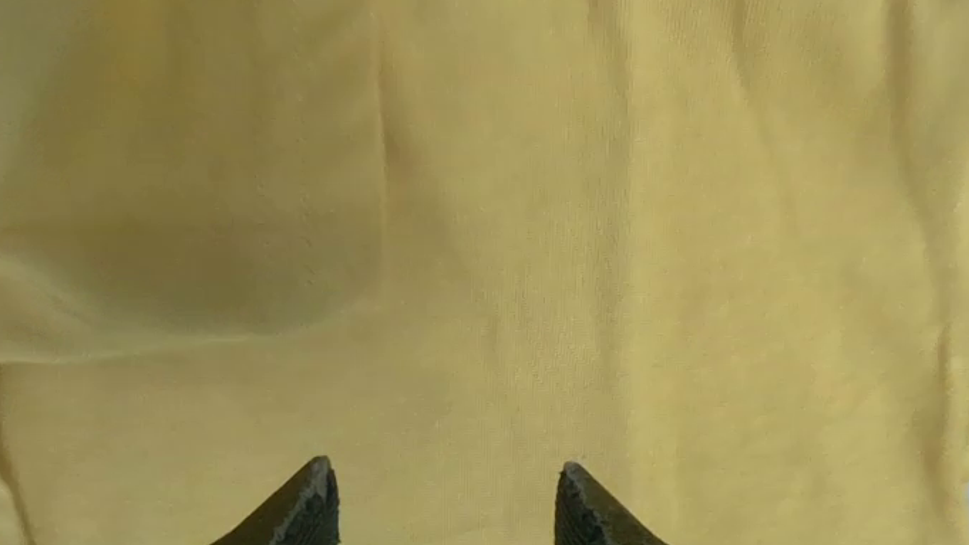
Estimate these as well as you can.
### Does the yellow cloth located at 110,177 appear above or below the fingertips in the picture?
above

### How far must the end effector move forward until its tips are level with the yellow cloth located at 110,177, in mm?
52 millimetres

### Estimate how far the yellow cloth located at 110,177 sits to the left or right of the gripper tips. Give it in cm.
left 6.1 centimetres

